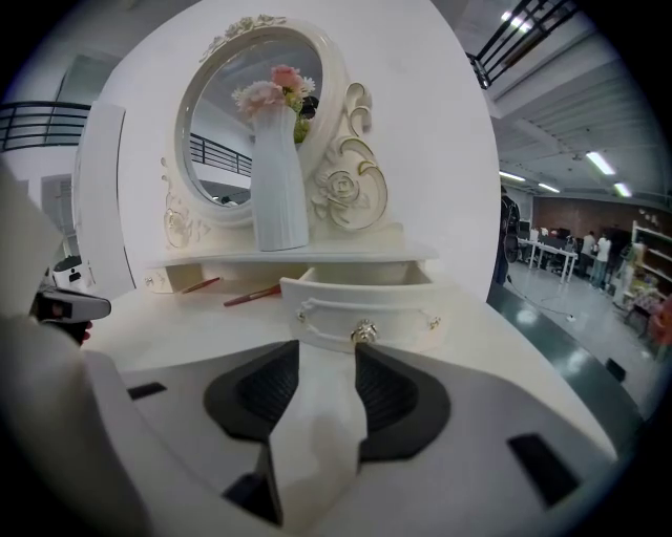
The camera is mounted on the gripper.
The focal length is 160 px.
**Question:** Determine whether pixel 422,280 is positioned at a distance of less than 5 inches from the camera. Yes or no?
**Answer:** no

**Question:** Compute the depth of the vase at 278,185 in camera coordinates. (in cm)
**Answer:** about 21.0 centimeters

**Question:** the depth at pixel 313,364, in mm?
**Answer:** about 147 millimeters

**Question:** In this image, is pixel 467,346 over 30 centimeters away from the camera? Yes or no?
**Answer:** no

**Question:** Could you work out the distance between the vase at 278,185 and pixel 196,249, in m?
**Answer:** about 0.372 meters

